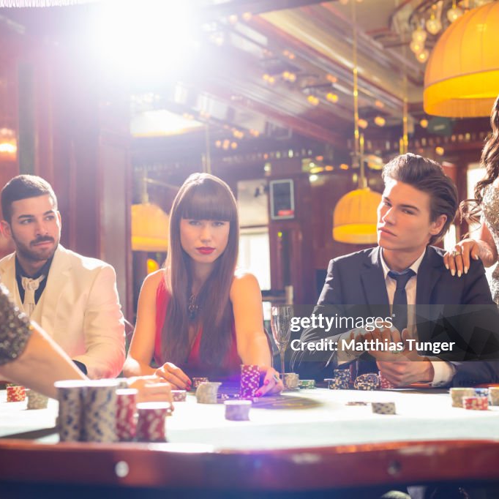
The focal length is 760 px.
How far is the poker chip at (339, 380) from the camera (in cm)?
223.8
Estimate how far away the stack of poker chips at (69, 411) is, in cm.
122.7
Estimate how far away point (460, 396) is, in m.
1.671
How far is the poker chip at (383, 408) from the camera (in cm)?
154.1
